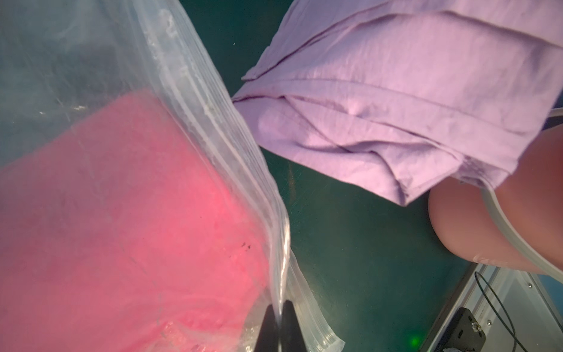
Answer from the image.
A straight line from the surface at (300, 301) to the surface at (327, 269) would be 5.6 cm long.
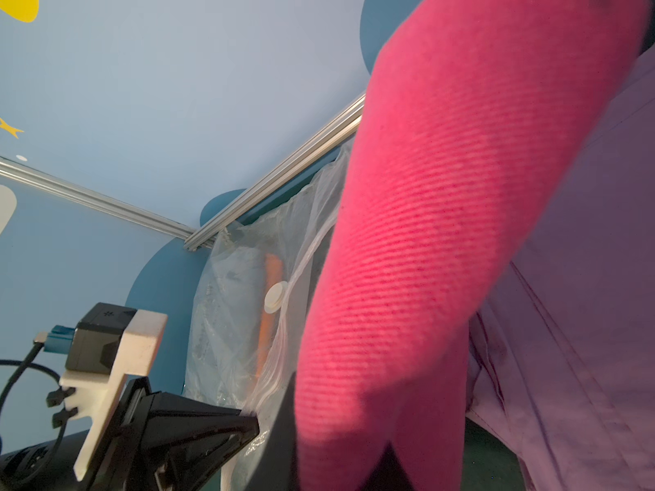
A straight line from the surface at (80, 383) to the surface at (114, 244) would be 73.8 cm long.
